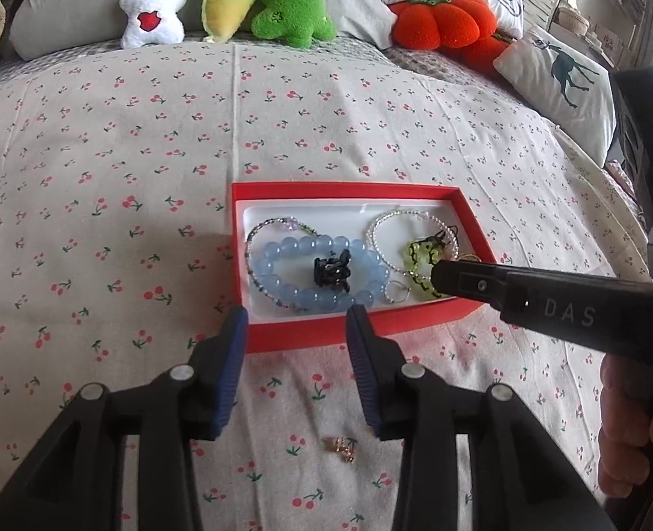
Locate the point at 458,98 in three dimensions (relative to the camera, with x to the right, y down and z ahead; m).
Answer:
(0.235, -0.277, 0.438)

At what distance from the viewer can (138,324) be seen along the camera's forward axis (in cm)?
16.4

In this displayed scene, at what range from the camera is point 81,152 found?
0.729ft

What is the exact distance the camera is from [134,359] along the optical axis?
0.496 ft

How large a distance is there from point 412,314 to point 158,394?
0.474 feet

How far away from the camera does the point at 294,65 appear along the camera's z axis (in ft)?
1.083

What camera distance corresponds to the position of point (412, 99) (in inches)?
14.80

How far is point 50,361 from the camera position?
0.128 meters

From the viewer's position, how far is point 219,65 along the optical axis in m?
0.299

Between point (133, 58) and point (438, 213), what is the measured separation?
393mm

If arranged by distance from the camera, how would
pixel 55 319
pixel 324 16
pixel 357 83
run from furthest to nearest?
pixel 324 16
pixel 357 83
pixel 55 319

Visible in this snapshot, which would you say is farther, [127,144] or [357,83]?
[357,83]

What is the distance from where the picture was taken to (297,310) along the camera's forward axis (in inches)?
6.44

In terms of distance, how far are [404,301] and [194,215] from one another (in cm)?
16.4

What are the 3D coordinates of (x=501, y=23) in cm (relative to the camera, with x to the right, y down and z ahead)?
(63.0, -78.1, 67.2)

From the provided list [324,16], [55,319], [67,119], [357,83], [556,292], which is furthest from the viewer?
[324,16]

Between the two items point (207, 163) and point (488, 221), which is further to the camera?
point (488, 221)

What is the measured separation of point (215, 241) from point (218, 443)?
14.0 centimetres

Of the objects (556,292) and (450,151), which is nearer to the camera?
(556,292)

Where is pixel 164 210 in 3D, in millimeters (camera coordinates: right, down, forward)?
(-125, -41, 212)

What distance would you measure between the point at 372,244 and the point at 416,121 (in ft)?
0.813

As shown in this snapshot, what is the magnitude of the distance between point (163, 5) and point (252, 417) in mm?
576

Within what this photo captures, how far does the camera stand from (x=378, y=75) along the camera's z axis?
37.4 centimetres
